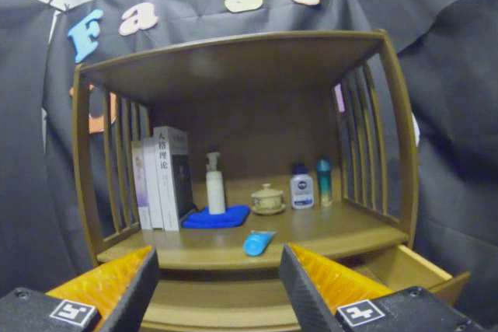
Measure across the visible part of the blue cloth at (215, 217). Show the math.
Physical size ~ 14.7 cm
Edge pixels: (184, 220), (247, 215)
Apparent size = sqrt((247 - 184)**2 + (220 - 215)**2) = 63 px
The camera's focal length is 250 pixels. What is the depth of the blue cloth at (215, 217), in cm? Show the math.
Distance from the camera = focal length * physical size / apparent size = 250 * 14.7 / 63 = 58.3 cm
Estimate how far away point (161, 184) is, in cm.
54.2
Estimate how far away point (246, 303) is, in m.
0.361
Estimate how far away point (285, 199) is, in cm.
66.1
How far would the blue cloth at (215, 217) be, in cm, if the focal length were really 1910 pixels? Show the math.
Distance from the camera = focal length * physical size / apparent size = 1910 * 14.7 / 63 = 445.7 cm
